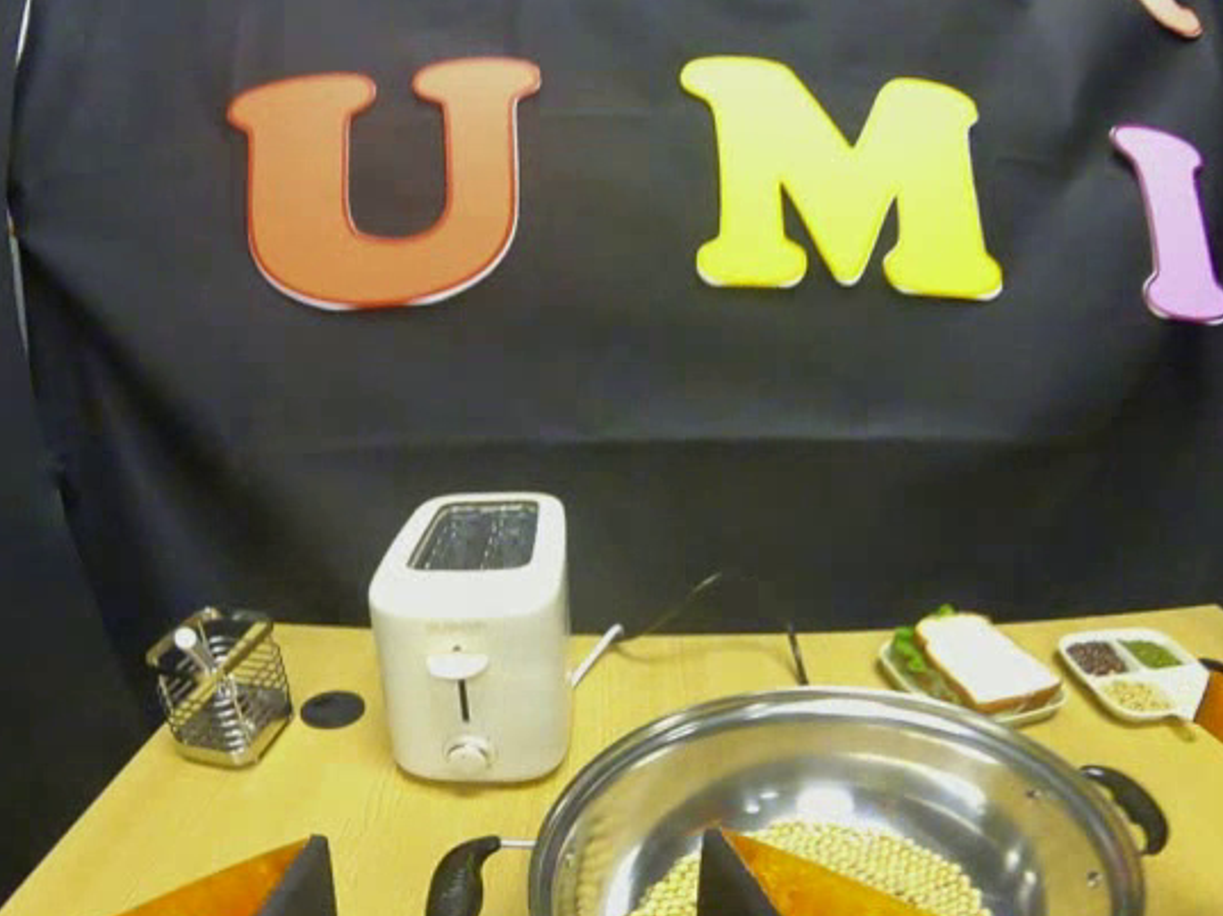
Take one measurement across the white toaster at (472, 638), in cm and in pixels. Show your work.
Actual size ~ 11.8 cm
Endpoints: (377, 644), (570, 633)
Apparent size = sqrt((570 - 377)**2 + (644 - 633)**2) = 193 px
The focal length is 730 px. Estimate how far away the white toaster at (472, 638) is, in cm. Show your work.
Depth = focal length * actual size / apparent size = 730 * 11.8 / 193 = 44.6 cm
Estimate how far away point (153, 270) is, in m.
0.634
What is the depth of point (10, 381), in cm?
59.0
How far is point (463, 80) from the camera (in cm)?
58.2
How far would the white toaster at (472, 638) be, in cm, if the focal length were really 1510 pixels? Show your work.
Depth = focal length * actual size / apparent size = 1510 * 11.8 / 193 = 92.3 cm
